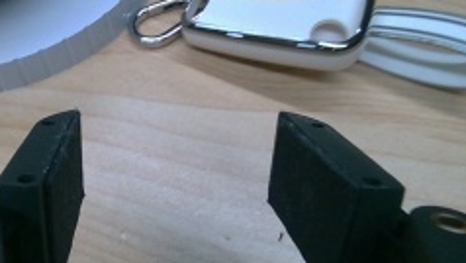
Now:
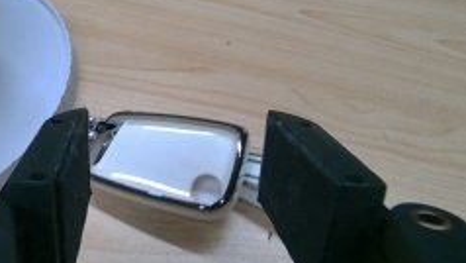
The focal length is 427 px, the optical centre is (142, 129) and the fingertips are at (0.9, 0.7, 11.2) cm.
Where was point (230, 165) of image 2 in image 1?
[360, 9]
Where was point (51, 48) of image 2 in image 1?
out of view
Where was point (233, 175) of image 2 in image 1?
[363, 21]
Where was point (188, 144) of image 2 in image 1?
out of view
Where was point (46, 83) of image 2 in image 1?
out of view
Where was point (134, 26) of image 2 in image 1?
out of view
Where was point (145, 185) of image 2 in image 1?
[255, 33]
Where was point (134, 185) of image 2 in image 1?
[241, 34]
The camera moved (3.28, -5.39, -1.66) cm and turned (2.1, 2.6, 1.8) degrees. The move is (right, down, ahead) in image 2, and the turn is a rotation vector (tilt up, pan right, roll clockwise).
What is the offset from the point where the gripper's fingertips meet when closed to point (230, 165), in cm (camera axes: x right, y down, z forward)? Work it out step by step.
Same point in image 1: (360, 9)
Lens distortion: small
Without the rotation = (360, 9) rotated by (-2.1, -2.6, -1.8) degrees = (331, 22)
Parallax in y = 22 - 165 = -143 px
Pixels from centre = 22 - 129 = -107 px
Depth = (focal length × move down - pixels from centre × move ahead) / parallax = (427 × (-5.39) - (-107) × (-1.66)) / (-143) = (-2301.53 - 177.62) / (-143) = -2479.15 / (-143) = 17.3 cm
Right of the camera = (x - centre x) × depth / focal length = (230 - 142) × 17.3 / 427 = 3.6 cm
Down from the camera = (y - centre y) × depth / focal length = (165 - 129) × 17.3 / 427 = 1.5 cm
From the fingertips = (right, down, depth) - fingertips = (3.6, 1.5, 17.3) - (0.9, 0.7, 11.2) = (2.7, 0.8, 6.1) cm
If I closed now, would that point be between the fingertips? no
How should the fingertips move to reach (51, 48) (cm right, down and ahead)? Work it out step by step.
Same point in image 1: out of view, so can't triangulate
Depth ≈ 22.8 cm
Right of the camera = (x - centre x) × depth / focal length = (51 - 142) × 22.8 / 427 = -4.9 cm
Down from the camera = (y - centre y) × depth / focal length = (48 - 129) × 22.8 / 427 = -4.3 cm
From the fingertips = (right, down, depth) - fingertips = (-4.9, -4.3, 22.8) - (0.9, 0.7, 11.2) = (-5.8, -5.0, 11.6) cm
If I closed now, would that point be between the fingertips? no
